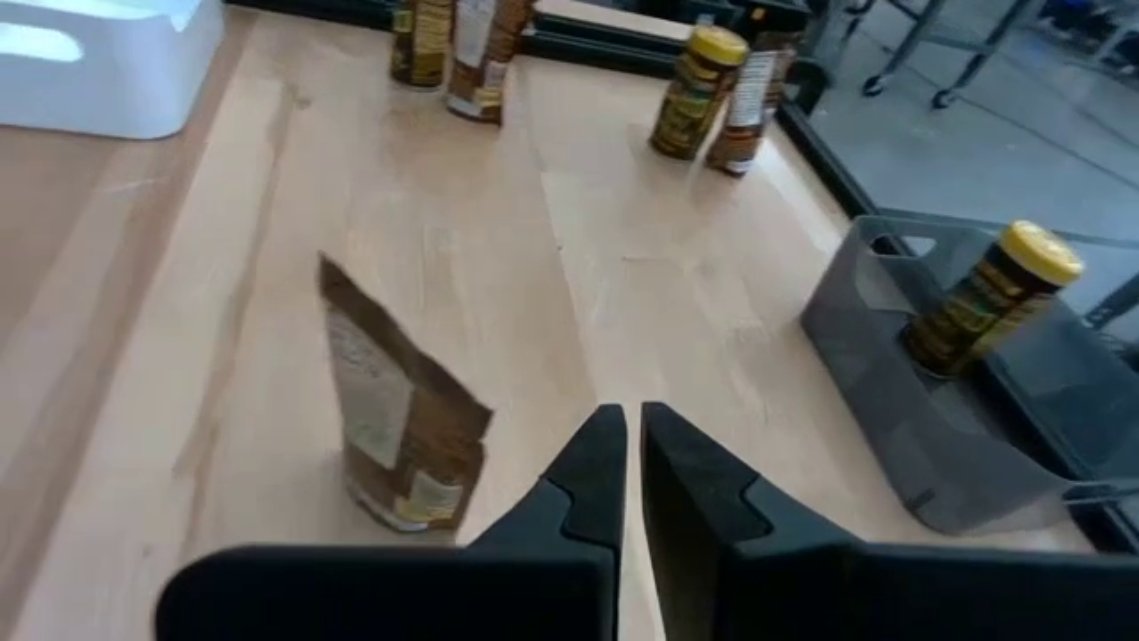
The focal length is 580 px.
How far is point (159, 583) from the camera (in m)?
0.22
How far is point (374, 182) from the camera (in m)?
0.40
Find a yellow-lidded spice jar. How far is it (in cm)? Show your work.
Pixel: (1029, 264)
Edge pixels: (965, 276), (1015, 327)
Span in the image = √((1015 − 965)² + (327 − 276)²) = 71 px
Real span ≈ 4.5 cm
Distance = focal length × real span ÷ span in the image = 580 × 4.5 ÷ 71 = 36.8 cm
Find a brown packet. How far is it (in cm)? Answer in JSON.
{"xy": [417, 421], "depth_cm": 19.6}
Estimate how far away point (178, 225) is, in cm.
33.3
